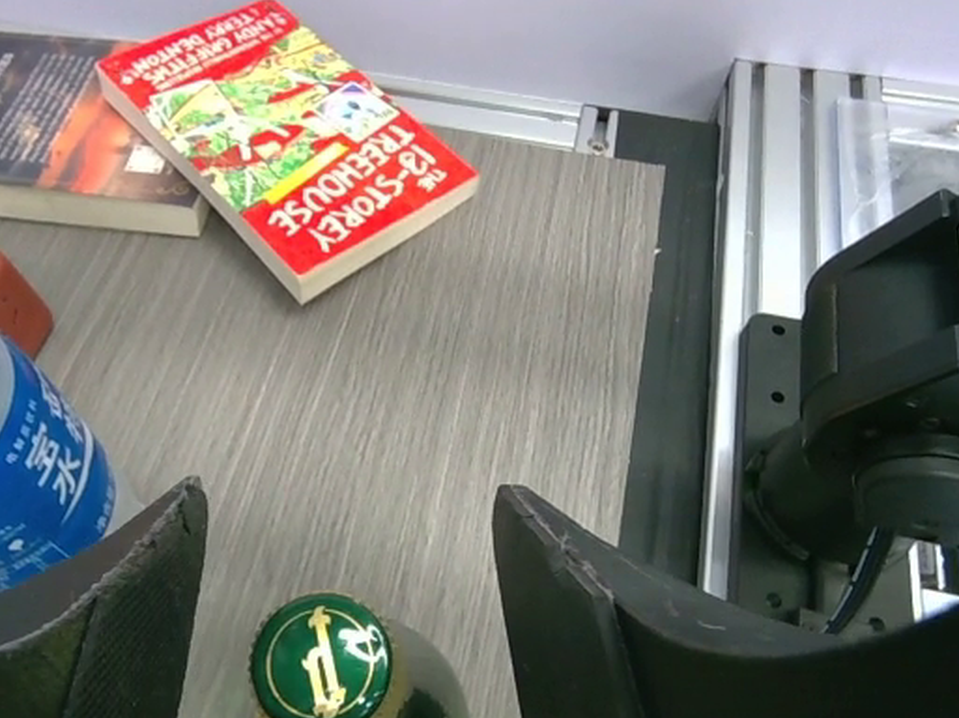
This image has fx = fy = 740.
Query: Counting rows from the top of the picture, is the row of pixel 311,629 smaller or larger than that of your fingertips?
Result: Larger.
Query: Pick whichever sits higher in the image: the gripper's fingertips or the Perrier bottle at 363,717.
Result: The gripper's fingertips.
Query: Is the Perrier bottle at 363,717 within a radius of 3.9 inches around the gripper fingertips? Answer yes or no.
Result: Yes.
